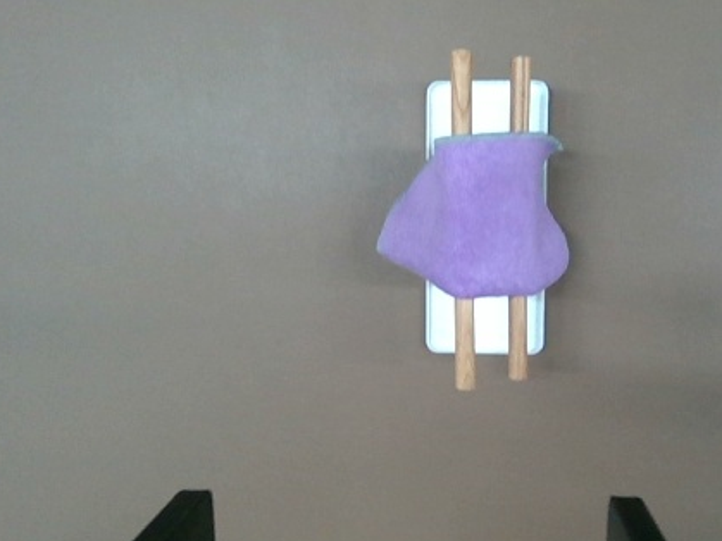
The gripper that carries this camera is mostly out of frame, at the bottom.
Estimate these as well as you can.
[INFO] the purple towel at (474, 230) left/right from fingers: 2.3 cm to the right.
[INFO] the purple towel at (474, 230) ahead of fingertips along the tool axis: 30.8 cm.
